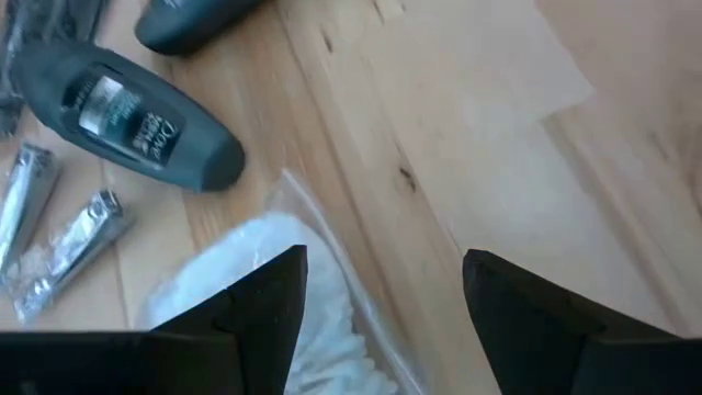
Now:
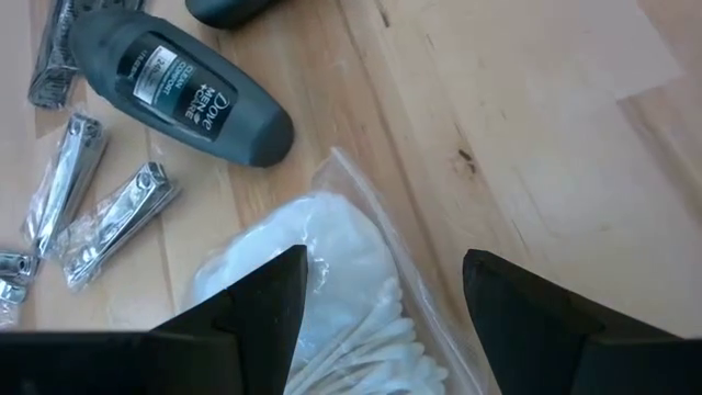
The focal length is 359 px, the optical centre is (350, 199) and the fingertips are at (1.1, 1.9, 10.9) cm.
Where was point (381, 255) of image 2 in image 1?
[332, 273]
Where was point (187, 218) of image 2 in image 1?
[142, 244]
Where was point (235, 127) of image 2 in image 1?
[184, 154]
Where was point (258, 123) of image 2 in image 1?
[207, 149]
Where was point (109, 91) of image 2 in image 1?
[55, 122]
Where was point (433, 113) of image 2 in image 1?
[375, 134]
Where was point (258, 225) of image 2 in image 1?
[211, 248]
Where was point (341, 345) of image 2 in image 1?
[293, 365]
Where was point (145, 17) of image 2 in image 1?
[91, 47]
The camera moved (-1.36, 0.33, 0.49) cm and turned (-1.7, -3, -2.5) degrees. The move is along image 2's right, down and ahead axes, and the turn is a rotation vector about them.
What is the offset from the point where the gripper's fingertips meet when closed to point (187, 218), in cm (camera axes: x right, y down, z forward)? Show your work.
Match in image 1: (142, 244)
Lens distortion: small
Corrected for the turn = (142, 244) rotated by (1.7, 3, 2.5) degrees = (165, 224)
Disparity in x = 165 - 187 = -22 px
Pixels from centre = 165 - 350 = -185 px
Depth = (focal length * move right - pixels from centre * move ahead) / disparity = (359 * (-1.36) - (-185) * 0.49) / (-22) = (-488.24 - (-90.65)) / (-22) = -397.59 / (-22) = 18.1 cm
Right of the camera = (x - centre x) * depth / focal length = (187 - 350) * 18.1 / 359 = -8.2 cm
Down from the camera = (y - centre y) * depth / focal length = (218 - 199) * 18.1 / 359 = 1.0 cm
Offset = (right, down, depth) - fingertips = (-8.2, 1.0, 18.1) - (1.1, 1.9, 10.9) = (-9.3, -0.9, 7.2) cm
Would closing now pinch that exact spot? no
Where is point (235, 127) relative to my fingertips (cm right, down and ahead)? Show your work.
Match in image 1: (184, 154)
Lens distortion: small
Corrected for the turn = (184, 154) rotated by (1.7, 3, 2.5) degrees = (208, 138)
Disparity in x = 208 - 235 = -27 px
Pixels from centre = 208 - 350 = -142 px
Depth = (focal length * move right - pixels from centre * move ahead) / disparity = (359 * (-1.36) - (-142) * 0.49) / (-27) = (-488.24 - (-69.58)) / (-27) = -418.66 / (-27) = 15.5 cm
Right of the camera = (x - centre x) * depth / focal length = (235 - 350) * 15.5 / 359 = -5.0 cm
Down from the camera = (y - centre y) * depth / focal length = (127 - 199) * 15.5 / 359 = -3.1 cm
Offset = (right, down, depth) - fingertips = (-5.0, -3.1, 15.5) - (1.1, 1.9, 10.9) = (-6.1, -5.0, 4.6) cm
Would closing now pinch that exact spot? no
